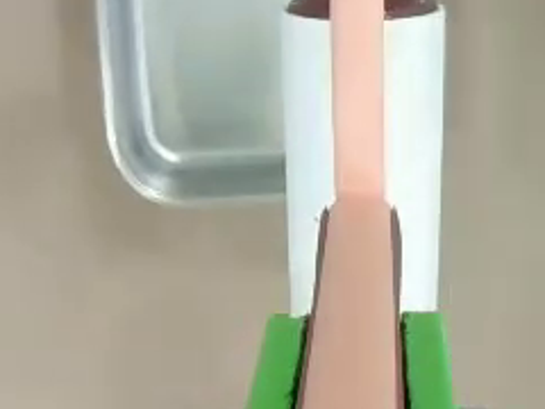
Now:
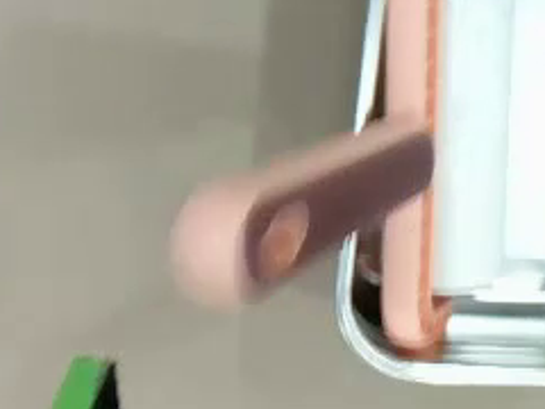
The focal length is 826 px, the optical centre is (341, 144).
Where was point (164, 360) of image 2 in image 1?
[29, 248]
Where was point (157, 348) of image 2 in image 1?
[22, 239]
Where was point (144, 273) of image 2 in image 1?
[2, 180]
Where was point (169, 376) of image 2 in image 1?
[34, 261]
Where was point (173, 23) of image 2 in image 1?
out of view
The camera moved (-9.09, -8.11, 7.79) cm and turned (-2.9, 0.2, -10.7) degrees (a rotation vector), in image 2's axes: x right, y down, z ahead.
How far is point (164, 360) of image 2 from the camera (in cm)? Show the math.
Same point in image 1: (29, 248)
Lens distortion: too large to triangulate
Depth by eye ≈ 30.6 cm
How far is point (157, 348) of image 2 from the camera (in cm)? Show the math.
Same point in image 1: (22, 239)
Lens distortion: too large to triangulate
Depth by eye ≈ 30.5 cm
